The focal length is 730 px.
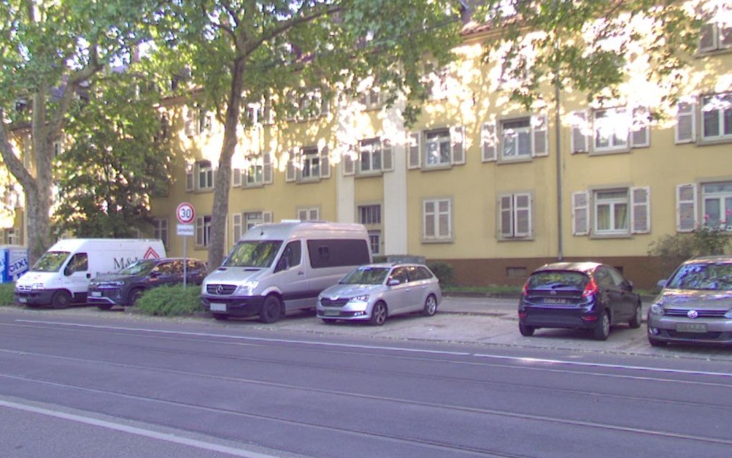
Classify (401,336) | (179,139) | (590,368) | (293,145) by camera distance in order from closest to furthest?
(590,368) < (401,336) < (293,145) < (179,139)

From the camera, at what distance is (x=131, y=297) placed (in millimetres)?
22095

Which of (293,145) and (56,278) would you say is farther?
(293,145)

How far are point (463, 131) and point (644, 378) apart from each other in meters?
21.6

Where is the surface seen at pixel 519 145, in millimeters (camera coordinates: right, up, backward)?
(5895, 3136, -29226)

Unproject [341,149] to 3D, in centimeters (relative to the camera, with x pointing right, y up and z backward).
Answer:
(-115, 349, -3320)

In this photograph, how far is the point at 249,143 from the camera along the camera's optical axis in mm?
36473

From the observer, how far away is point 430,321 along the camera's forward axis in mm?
19300

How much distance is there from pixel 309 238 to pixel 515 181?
11.9 m

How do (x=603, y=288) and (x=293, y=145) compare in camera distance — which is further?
(x=293, y=145)

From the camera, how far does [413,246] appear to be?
1232 inches

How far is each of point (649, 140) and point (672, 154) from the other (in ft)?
2.93

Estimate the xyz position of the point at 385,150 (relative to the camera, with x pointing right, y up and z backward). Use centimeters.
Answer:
(77, 329, -3195)

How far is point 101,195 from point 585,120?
22.8 m

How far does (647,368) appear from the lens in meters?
10.3

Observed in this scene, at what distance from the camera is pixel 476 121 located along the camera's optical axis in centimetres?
2992

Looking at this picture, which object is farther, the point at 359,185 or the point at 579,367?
the point at 359,185

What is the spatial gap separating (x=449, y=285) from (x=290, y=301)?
11243 millimetres

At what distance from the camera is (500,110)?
29.4m

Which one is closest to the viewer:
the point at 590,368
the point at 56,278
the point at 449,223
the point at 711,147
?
the point at 590,368

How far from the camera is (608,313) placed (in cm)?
1460

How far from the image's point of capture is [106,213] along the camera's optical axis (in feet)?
122

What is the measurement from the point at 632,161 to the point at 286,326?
14750 mm
